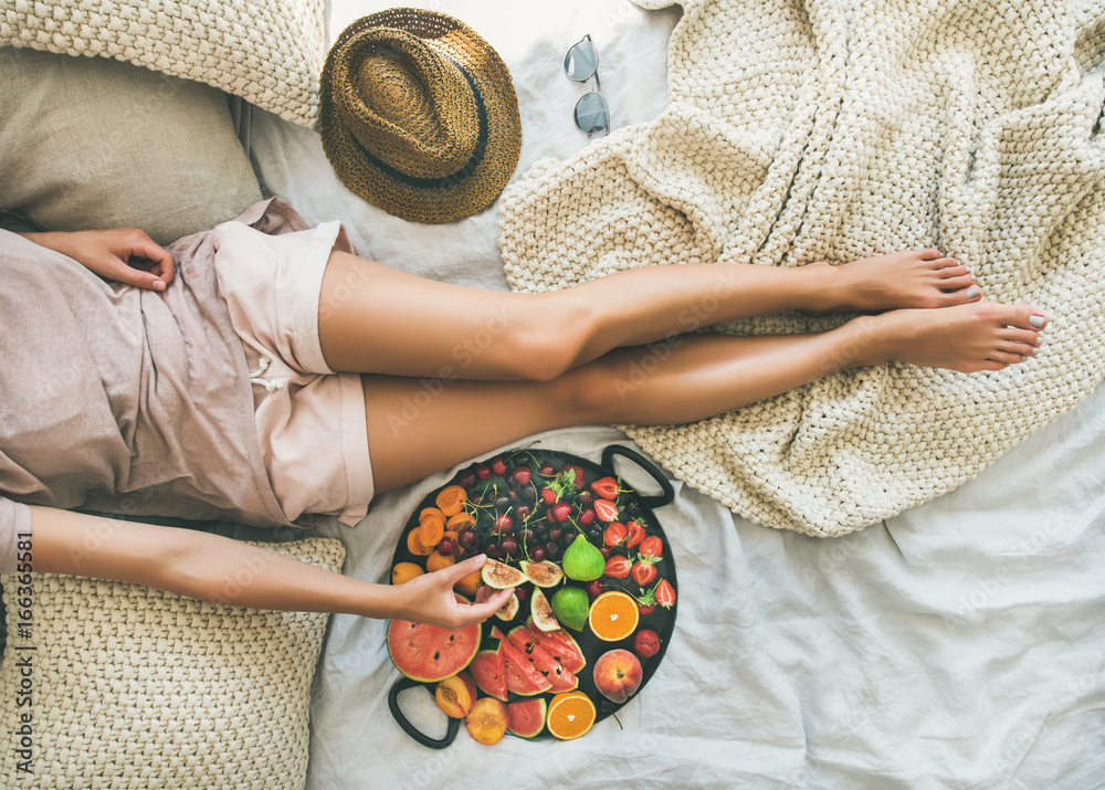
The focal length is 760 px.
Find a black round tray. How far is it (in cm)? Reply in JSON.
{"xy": [585, 634], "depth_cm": 101.3}
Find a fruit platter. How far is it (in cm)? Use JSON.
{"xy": [554, 597], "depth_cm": 101.3}
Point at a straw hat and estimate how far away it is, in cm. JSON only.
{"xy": [419, 116], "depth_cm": 98.6}
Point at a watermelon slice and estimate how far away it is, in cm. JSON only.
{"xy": [431, 649], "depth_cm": 100.6}
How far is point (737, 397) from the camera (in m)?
1.000
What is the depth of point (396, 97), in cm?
97.1
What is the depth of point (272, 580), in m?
0.874
